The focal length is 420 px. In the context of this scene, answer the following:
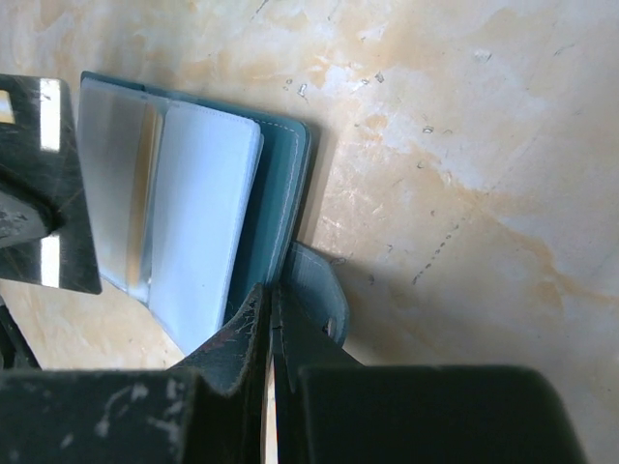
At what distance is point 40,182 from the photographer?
5.92 inches

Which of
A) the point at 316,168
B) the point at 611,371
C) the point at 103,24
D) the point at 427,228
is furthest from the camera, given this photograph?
the point at 103,24

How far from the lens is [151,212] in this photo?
0.175 meters

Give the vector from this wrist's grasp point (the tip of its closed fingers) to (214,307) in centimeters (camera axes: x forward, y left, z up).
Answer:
(0.7, 2.4, -0.7)

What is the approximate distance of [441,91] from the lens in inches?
4.51

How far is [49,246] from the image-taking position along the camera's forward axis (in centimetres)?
16.1

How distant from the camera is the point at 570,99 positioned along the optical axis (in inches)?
3.86

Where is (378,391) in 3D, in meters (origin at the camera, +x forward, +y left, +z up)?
(0.033, -0.005, -0.013)

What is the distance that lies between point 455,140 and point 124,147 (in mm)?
142

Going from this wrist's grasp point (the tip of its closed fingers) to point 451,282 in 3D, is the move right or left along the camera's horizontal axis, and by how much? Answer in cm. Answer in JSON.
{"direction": "right", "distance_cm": 5.1}

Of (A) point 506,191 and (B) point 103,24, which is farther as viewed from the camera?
(B) point 103,24

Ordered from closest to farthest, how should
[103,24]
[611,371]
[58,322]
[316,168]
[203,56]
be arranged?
[611,371]
[316,168]
[203,56]
[103,24]
[58,322]

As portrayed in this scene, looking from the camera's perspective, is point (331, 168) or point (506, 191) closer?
point (506, 191)

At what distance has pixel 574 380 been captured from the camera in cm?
10.2

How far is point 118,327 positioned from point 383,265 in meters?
0.168

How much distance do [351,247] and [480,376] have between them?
0.101 meters

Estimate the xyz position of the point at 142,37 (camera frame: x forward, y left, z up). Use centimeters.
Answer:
(19.2, 7.9, 9.2)

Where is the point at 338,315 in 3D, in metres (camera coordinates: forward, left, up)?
(0.134, -0.009, -0.027)

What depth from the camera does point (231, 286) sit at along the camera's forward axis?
15.5cm

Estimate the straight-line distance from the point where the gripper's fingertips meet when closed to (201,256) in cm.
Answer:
3.2

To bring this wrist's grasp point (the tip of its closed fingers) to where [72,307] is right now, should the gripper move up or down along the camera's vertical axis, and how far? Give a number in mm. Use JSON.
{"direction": "down", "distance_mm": 28}

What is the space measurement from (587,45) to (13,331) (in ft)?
1.328

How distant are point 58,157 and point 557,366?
6.60 inches

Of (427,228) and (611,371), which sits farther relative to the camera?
(427,228)

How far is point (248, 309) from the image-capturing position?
0.371ft

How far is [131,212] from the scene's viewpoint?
185 mm

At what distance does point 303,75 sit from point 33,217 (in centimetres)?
11.2
